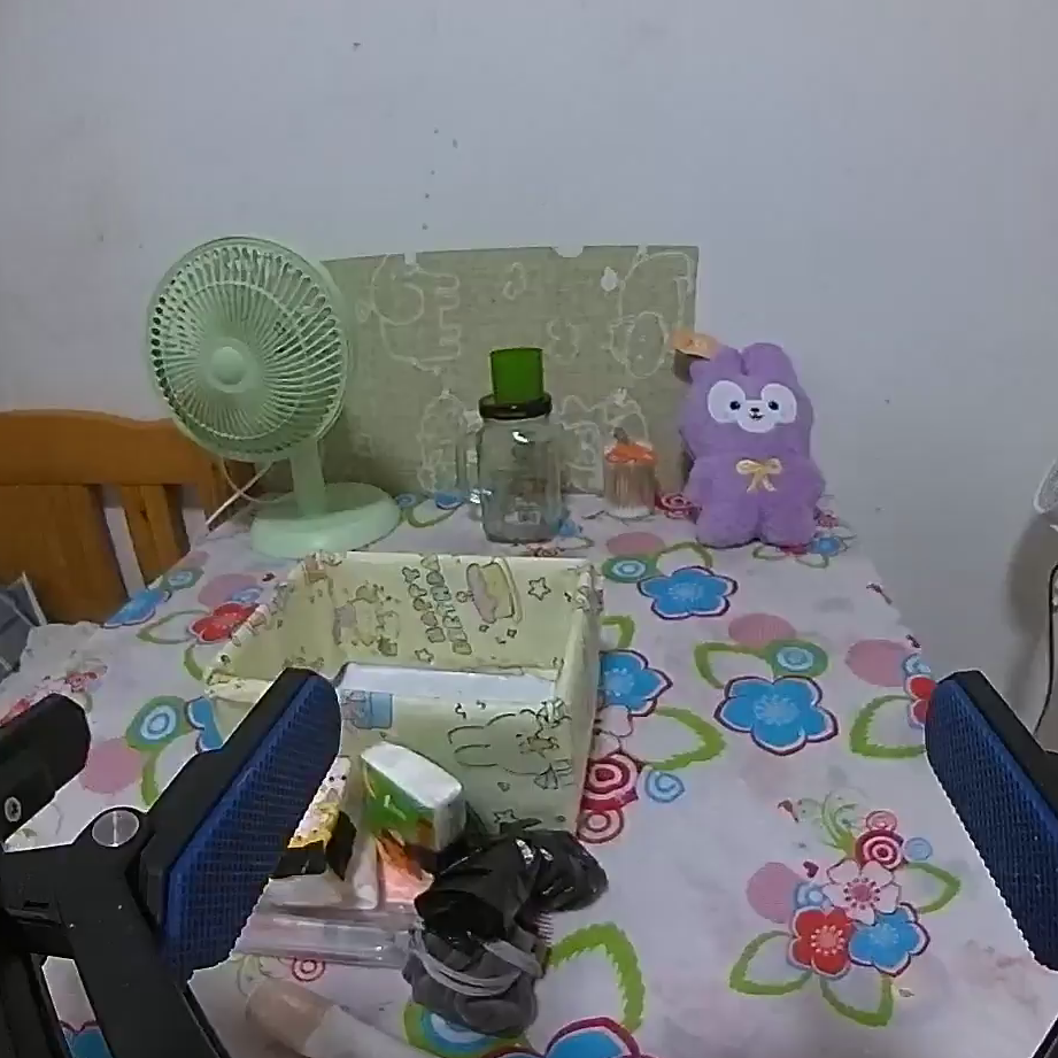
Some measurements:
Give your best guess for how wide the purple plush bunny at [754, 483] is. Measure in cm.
~12.4cm.

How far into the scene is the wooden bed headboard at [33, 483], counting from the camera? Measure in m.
~0.812m.

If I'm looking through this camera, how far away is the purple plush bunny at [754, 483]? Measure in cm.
~67.6cm.

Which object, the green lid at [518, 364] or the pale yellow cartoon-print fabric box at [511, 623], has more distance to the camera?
The green lid.

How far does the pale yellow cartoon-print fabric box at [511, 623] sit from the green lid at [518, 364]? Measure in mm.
~287mm.

